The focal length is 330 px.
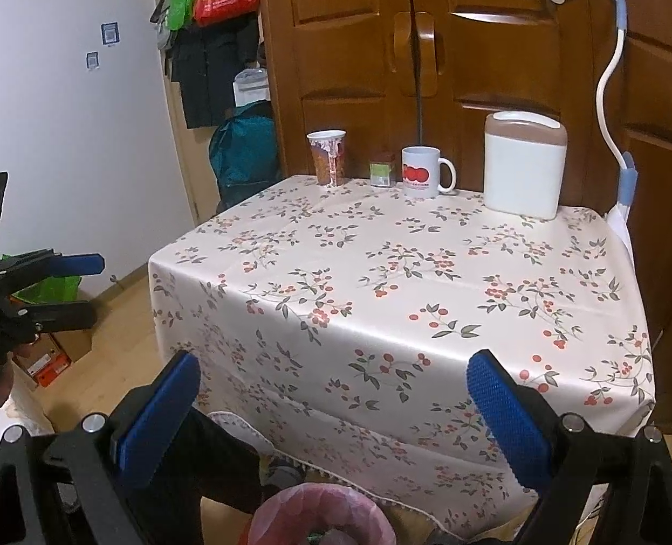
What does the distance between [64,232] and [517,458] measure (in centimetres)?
213.1

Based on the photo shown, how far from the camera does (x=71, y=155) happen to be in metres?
1.352

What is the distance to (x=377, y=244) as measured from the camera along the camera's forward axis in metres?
0.520

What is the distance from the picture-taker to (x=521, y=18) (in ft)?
1.433

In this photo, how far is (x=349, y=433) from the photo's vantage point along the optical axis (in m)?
0.490

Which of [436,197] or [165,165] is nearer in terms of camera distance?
[436,197]

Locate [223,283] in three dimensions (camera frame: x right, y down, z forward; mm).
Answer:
(-163, 17, 463)

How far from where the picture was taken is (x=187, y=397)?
0.101m

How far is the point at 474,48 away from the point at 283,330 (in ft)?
2.126

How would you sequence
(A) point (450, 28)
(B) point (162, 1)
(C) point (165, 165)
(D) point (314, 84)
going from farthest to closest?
1. (C) point (165, 165)
2. (B) point (162, 1)
3. (D) point (314, 84)
4. (A) point (450, 28)

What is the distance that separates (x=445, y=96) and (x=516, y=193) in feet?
0.851

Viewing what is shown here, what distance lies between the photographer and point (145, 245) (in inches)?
78.08

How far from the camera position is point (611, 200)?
528 mm

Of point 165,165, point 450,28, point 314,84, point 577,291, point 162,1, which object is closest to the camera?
point 577,291

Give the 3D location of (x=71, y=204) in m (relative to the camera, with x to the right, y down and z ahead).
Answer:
(-1.520, -0.379, 1.437)

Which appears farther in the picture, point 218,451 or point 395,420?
point 218,451

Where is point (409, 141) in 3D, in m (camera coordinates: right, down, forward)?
(0.169, -0.300, 0.710)

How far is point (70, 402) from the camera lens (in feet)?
3.528

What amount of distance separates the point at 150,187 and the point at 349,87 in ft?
5.705

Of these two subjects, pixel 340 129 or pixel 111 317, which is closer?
pixel 340 129

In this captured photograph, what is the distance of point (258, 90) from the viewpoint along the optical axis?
1.148 metres

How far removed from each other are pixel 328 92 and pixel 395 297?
0.587 m

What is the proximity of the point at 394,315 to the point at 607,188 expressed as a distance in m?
0.585
